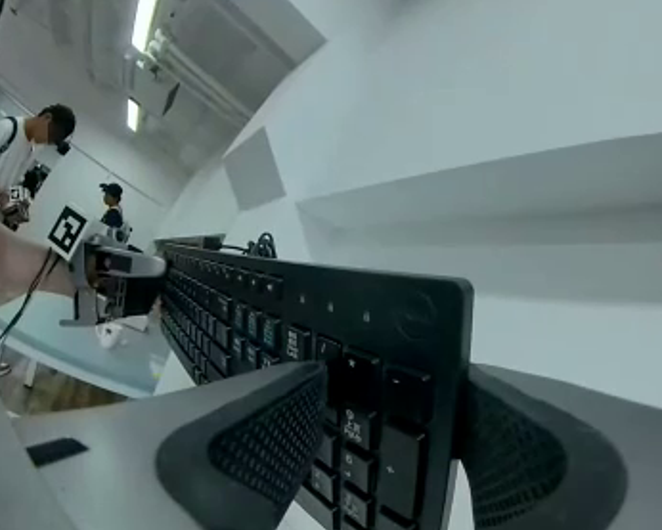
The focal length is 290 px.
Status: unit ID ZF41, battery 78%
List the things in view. Keyboard, gripper fingers, another gripper with a square marker, cables, two people, table, ceiling lights
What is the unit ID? The unit ID is ZF41.
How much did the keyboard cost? Can't tell from the photo.
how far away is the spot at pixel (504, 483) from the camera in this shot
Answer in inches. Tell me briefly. The camera is separated from the spot at pixel (504, 483) by 2.8 in.
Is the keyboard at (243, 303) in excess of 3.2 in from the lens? Yes.
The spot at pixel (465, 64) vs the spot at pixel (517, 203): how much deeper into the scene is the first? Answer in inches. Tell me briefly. Depth-wise, the spot at pixel (465, 64) exceeds the spot at pixel (517, 203) by 3.3 in.
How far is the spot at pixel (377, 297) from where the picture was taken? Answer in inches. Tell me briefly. From where the picture was taken, the spot at pixel (377, 297) is about 4.1 in away.
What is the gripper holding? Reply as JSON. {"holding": "black keyboard"}
